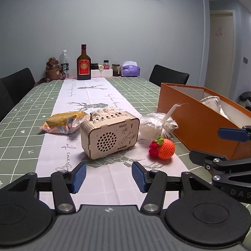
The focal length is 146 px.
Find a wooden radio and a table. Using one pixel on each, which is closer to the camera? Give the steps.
Wooden radio: pixel (109, 135), depth ~ 27.1 cm
Table: pixel (10, 125), depth ~ 39.8 cm
Compare the depths: 27.1 < 39.8
Closer: wooden radio
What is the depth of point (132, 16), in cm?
92.0
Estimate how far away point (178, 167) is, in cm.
26.7
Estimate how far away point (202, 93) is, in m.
0.459
